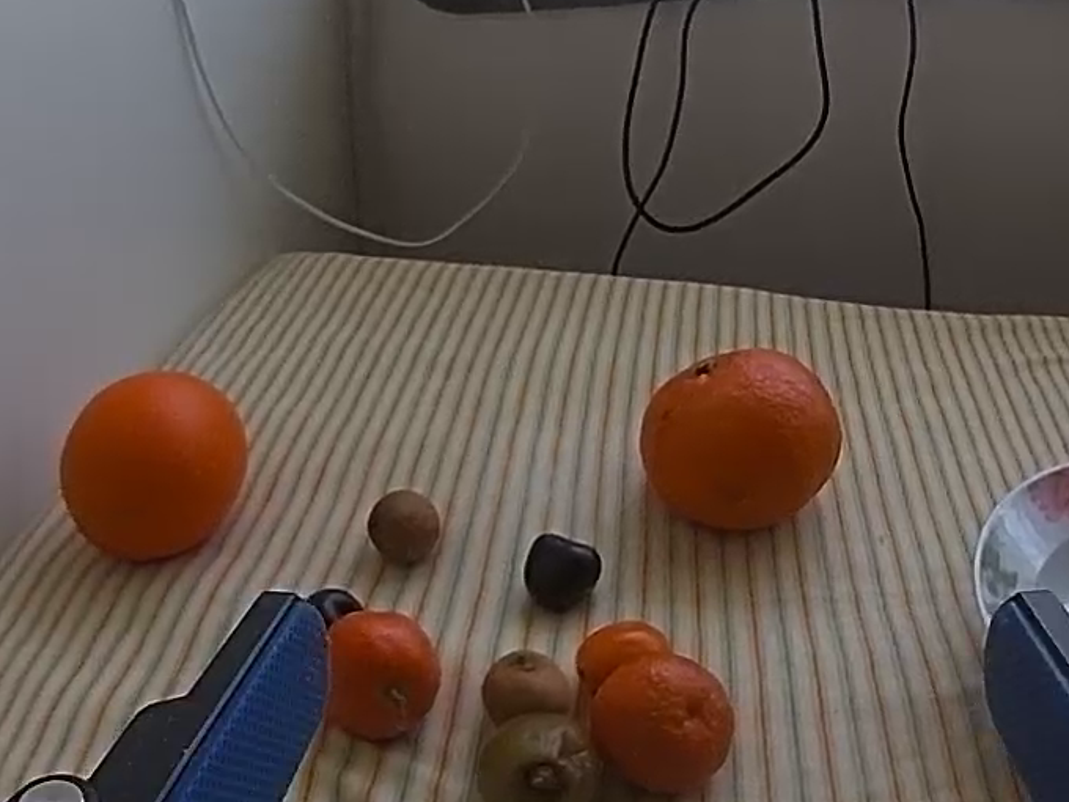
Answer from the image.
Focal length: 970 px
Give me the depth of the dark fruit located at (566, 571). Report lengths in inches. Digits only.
12.0
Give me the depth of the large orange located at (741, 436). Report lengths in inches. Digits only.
12.9
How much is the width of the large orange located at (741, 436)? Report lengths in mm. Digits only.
71
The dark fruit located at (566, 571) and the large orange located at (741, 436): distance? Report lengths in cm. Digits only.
7.5
